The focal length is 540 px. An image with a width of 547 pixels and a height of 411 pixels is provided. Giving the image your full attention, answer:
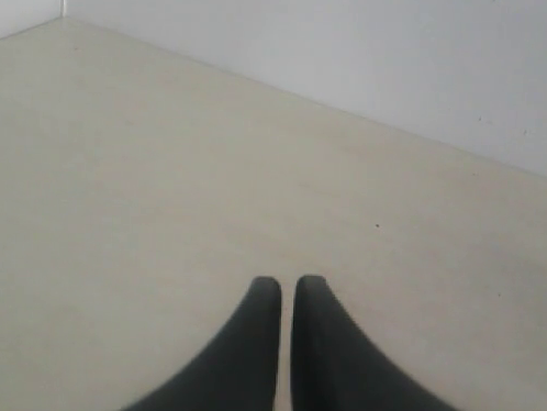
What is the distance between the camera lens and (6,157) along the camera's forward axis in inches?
17.85

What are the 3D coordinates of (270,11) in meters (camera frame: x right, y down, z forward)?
(-0.003, -0.232, 0.643)

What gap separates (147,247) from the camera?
0.402 meters

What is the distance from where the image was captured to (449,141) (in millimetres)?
663

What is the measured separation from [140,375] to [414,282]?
0.743 feet

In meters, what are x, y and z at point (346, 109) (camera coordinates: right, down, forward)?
(0.093, -0.122, 0.680)

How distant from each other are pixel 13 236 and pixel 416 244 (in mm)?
321

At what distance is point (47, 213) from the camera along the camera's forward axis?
0.409 m

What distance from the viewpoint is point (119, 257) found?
0.387 metres

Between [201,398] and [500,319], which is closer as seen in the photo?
[201,398]

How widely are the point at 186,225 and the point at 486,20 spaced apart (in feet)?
1.308

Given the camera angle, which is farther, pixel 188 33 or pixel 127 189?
pixel 188 33

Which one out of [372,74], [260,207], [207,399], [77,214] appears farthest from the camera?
[372,74]

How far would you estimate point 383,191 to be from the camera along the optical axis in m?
0.542

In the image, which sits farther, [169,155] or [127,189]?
[169,155]

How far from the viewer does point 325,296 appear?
0.341 feet

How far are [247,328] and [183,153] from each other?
1.450 ft

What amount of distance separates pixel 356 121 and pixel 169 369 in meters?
0.430

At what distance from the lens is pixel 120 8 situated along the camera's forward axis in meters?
0.699

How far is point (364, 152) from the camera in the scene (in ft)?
1.973

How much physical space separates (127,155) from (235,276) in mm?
173

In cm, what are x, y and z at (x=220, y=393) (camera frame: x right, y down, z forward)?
(-0.7, 2.4, 7.0)

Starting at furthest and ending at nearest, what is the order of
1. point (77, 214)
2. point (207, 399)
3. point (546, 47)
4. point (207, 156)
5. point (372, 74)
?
point (372, 74) → point (546, 47) → point (207, 156) → point (77, 214) → point (207, 399)
